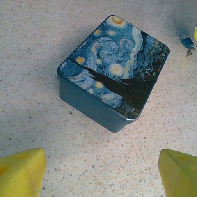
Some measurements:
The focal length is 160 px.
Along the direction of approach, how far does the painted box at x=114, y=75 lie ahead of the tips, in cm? I'd say 15.5 centimeters.
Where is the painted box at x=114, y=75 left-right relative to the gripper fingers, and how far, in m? That's 0.017 meters to the right.
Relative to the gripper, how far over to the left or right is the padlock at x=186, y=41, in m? Estimate: 0.223 meters to the right.
